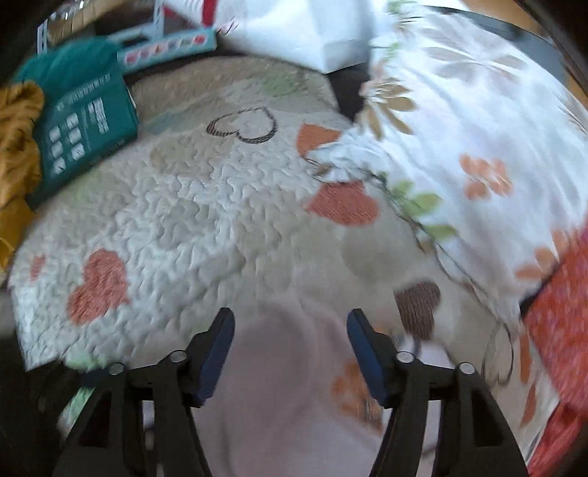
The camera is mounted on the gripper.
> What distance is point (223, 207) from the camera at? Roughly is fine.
24 centimeters.
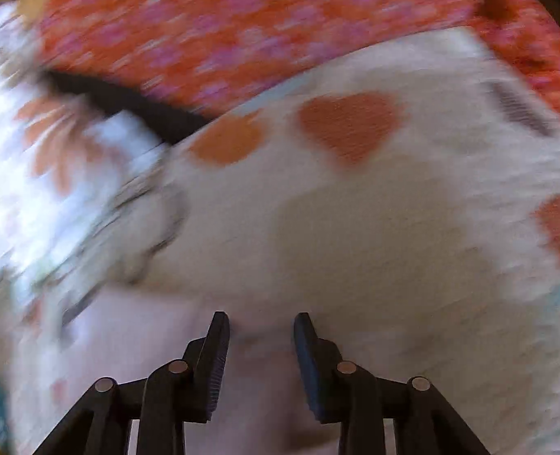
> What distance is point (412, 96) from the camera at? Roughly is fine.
16 centimeters.
